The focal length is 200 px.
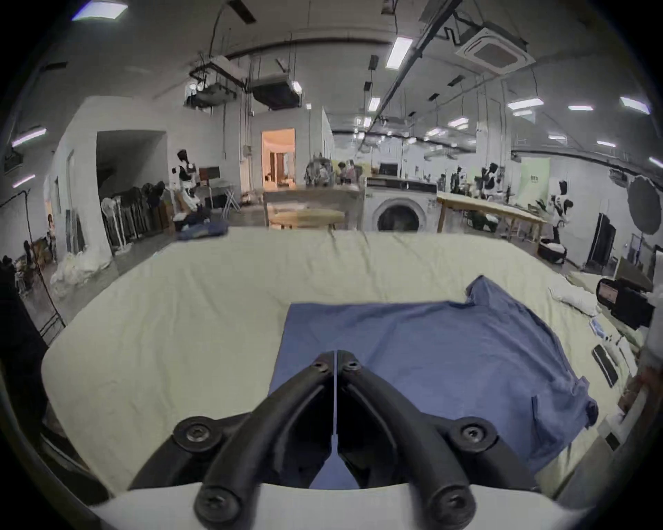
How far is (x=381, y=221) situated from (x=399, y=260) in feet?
2.994

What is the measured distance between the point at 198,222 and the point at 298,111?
15.288ft

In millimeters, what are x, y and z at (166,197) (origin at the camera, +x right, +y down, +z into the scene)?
(-3793, -1576, 3309)

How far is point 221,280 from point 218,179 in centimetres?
562.4

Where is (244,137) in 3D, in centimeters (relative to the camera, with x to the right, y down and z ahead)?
(-267.2, -395.2, 485.7)

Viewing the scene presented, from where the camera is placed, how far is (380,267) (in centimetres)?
61.0

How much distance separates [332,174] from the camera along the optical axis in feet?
5.123

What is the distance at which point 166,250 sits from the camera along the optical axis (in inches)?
26.99

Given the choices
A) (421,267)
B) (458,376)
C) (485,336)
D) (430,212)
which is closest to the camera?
(458,376)

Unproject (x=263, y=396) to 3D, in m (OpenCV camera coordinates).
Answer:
(-0.101, 0.194, 0.239)

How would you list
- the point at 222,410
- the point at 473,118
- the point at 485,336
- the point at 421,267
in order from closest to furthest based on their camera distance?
1. the point at 222,410
2. the point at 485,336
3. the point at 421,267
4. the point at 473,118

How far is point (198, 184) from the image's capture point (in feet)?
13.703

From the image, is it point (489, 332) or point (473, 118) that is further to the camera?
point (473, 118)

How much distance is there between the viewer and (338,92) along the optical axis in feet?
17.329

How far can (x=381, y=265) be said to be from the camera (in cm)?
62.6

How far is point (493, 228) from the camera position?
3283 millimetres

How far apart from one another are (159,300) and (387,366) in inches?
22.83

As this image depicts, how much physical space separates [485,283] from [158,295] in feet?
3.016

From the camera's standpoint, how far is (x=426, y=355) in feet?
1.018

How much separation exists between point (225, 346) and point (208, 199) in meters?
5.453

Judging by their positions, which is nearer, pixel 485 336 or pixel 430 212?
pixel 485 336

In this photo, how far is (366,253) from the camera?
0.717 meters

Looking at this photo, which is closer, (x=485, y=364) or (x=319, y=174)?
(x=485, y=364)
